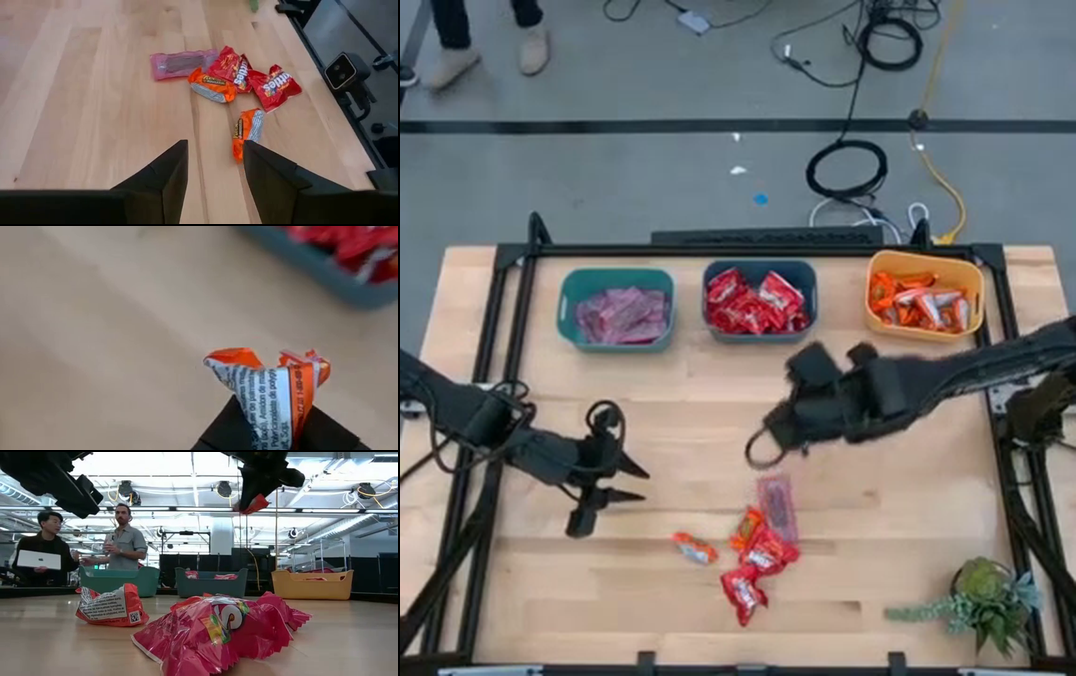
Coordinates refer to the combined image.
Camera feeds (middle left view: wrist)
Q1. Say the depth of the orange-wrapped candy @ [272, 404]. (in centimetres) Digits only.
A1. 8.4

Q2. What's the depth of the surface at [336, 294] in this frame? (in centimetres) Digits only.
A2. 30.5

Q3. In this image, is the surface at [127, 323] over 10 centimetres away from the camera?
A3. yes

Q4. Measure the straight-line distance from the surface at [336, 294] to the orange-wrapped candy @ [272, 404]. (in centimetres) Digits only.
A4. 24.9

